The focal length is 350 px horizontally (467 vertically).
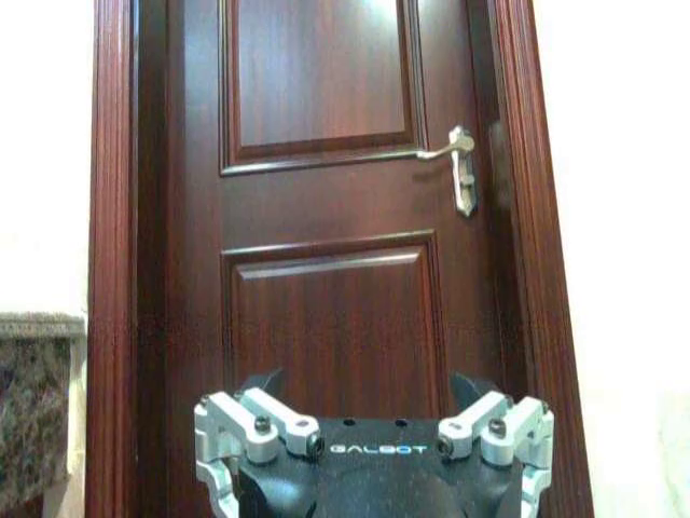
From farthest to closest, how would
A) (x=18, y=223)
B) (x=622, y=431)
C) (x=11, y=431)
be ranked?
1. (x=18, y=223)
2. (x=622, y=431)
3. (x=11, y=431)

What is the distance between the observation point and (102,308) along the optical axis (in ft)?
2.01

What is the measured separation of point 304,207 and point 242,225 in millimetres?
137

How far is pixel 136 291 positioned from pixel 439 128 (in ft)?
2.16

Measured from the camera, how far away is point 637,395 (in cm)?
61.2

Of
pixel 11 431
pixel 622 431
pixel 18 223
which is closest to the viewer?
pixel 11 431

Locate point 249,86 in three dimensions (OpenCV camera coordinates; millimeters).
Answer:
(-229, -298, 784)

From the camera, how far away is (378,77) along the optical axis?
0.78m

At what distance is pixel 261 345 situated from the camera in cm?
72.7

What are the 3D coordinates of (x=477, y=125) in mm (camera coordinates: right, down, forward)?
(277, -227, 766)

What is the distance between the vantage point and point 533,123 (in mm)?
643

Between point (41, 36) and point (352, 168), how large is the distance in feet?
2.20

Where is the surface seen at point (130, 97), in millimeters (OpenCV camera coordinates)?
(-427, -241, 671)

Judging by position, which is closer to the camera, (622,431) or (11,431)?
(11,431)

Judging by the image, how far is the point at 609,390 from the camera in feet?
2.01

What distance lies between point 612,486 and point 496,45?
2.084ft

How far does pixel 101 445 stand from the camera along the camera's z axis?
58.5 cm

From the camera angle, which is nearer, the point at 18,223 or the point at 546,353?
the point at 546,353

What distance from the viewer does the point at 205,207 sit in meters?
0.75

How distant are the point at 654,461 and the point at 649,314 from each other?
189 millimetres

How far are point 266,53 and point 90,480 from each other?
2.333 feet

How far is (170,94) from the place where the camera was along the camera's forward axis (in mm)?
779

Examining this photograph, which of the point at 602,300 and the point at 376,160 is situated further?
the point at 376,160
